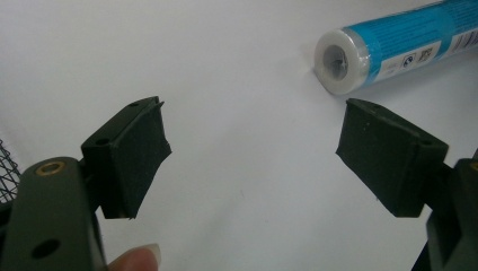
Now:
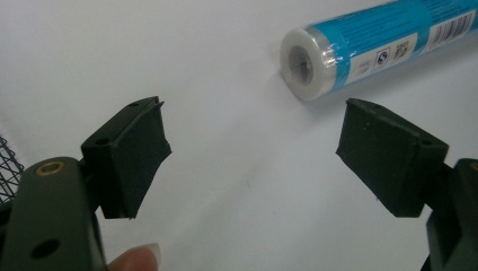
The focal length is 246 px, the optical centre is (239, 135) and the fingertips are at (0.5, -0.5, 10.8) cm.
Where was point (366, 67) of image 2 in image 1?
[393, 69]
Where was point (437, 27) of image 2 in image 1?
[459, 36]
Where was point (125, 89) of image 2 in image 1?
[129, 89]
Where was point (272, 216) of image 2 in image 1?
[271, 218]
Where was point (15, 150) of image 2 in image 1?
[10, 150]
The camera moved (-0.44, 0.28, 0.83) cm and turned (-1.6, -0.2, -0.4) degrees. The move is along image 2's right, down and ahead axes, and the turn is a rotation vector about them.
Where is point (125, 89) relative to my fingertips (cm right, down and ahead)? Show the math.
In image 1: (129, 89)
Lens distortion: small
Corrected for the turn = (129, 89) rotated by (1.6, 0.2, 0.4) degrees = (130, 81)
Shift in y = 81 - 89 = -8 px, too small to triangulate
Depth by eye ~ 20.8 cm
Right of the camera = (x - centre x) * depth / focal length = (125 - 239) * 20.8 / 246 = -9.6 cm
Down from the camera = (y - centre y) * depth / focal length = (89 - 135) * 20.8 / 246 = -3.9 cm
Offset = (right, down, depth) - fingertips = (-9.6, -3.9, 20.8) - (0.5, -0.5, 10.8) = (-10.1, -3.4, 10.0) cm
Between the fingers? no
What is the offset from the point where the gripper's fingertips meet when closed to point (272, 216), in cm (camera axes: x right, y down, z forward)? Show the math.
In image 1: (271, 218)
Lens distortion: small
Corrected for the turn = (271, 218) rotated by (1.6, 0.2, 0.4) degrees = (271, 211)
Shift in y = 211 - 216 = -5 px, too small to triangulate
Depth by eye ~ 17.4 cm
Right of the camera = (x - centre x) * depth / focal length = (272 - 239) * 17.4 / 246 = 2.3 cm
Down from the camera = (y - centre y) * depth / focal length = (216 - 135) * 17.4 / 246 = 5.7 cm
Offset = (right, down, depth) - fingertips = (2.3, 5.7, 17.4) - (0.5, -0.5, 10.8) = (1.8, 6.2, 6.6) cm
Between the fingers? no
